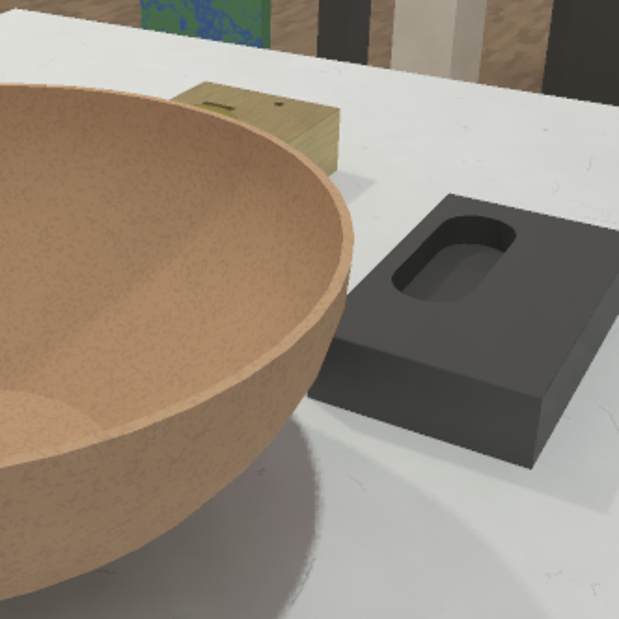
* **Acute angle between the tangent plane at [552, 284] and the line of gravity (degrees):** 90 deg
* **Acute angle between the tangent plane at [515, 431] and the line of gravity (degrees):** 0 deg
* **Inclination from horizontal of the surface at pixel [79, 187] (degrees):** 64 deg
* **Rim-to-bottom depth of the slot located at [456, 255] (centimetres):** 1.4 centimetres
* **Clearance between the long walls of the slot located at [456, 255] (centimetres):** 3.2 centimetres
